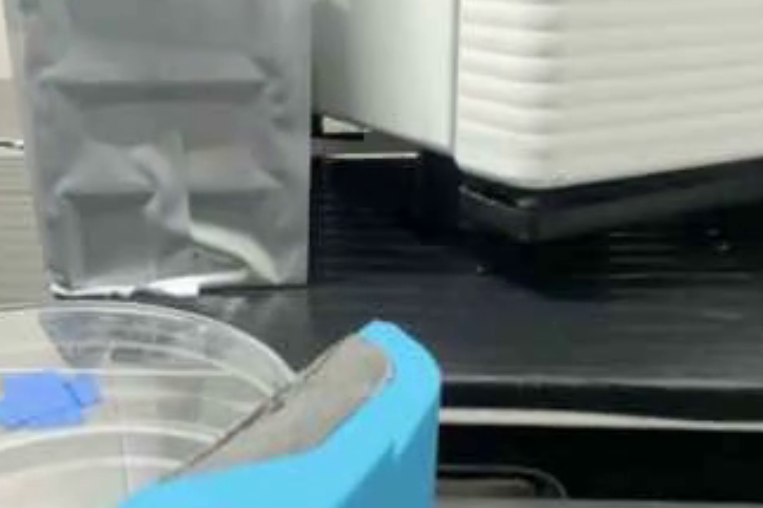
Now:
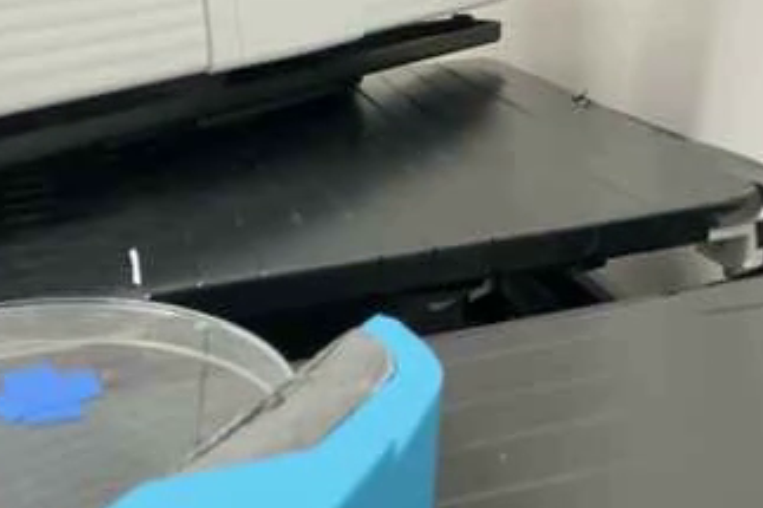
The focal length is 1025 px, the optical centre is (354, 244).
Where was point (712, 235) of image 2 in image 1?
out of view
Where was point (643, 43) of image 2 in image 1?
out of view
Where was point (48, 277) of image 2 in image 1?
[689, 348]
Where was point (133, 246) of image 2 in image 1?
out of view
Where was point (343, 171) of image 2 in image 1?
out of view
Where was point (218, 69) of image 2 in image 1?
out of view
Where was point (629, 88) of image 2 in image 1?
out of view
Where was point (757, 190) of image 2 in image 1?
out of view
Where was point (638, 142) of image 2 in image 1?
out of view
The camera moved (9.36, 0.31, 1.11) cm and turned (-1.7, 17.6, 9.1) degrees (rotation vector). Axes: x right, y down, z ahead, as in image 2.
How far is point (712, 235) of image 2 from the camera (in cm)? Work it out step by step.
Match in image 1: out of view, so can't triangulate
Estimated depth ≈ 32.0 cm
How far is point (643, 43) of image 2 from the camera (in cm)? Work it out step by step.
Match in image 1: out of view, so can't triangulate
Estimated depth ≈ 50.3 cm
